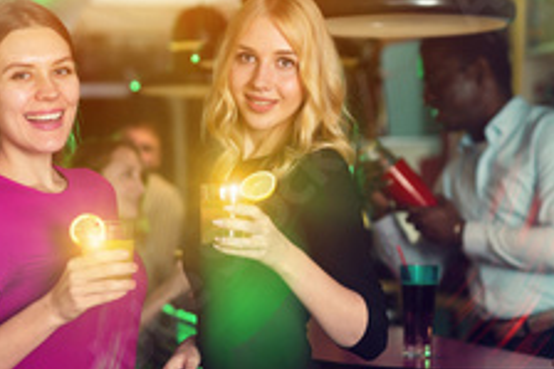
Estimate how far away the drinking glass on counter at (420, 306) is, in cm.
286.7
